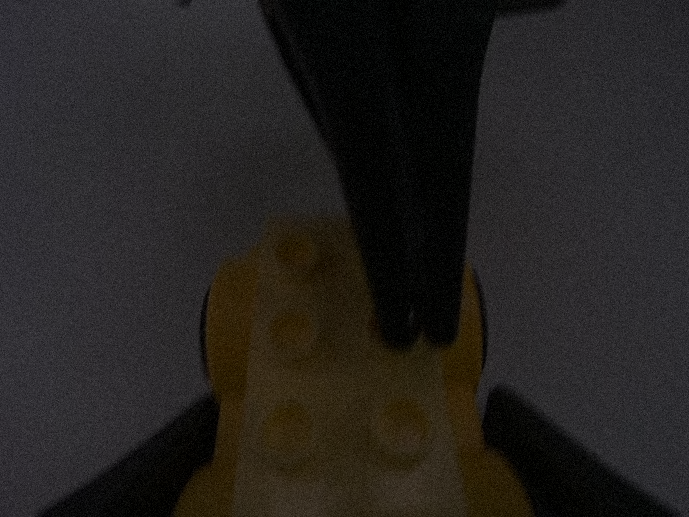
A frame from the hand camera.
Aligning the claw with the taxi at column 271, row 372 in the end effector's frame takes 1.4cm to the left and 2.6cm up.
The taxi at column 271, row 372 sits 7.0cm from the camera.
